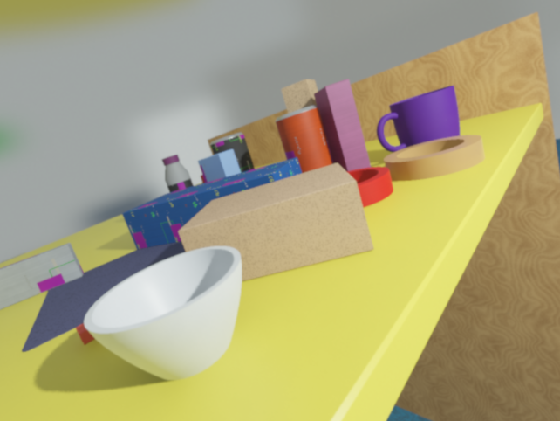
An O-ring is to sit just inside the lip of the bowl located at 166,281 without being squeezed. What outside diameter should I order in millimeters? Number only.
80
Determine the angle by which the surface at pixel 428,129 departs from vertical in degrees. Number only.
4
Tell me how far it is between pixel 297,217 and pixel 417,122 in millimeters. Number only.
320
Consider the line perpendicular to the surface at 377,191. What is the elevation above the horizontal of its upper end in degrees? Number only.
0
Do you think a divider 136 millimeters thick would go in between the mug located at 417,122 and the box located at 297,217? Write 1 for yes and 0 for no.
1
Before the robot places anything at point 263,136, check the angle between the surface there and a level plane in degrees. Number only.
90
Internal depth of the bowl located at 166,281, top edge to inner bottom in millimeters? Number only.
42
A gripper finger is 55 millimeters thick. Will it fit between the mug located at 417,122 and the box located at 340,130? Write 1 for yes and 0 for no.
0
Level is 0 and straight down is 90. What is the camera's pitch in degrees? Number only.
14
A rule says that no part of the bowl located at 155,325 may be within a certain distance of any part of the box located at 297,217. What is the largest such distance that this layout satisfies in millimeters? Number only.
28
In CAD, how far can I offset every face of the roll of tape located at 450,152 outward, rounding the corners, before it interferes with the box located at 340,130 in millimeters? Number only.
21
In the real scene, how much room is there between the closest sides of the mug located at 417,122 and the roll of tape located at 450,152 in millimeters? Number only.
9
